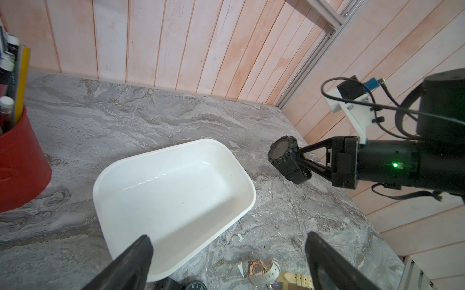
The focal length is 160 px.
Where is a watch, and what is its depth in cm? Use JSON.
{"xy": [284, 157], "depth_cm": 26.1}
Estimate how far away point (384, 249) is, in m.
0.492
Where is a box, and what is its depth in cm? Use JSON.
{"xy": [171, 188], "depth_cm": 30.9}
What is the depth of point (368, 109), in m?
0.228
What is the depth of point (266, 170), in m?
0.473
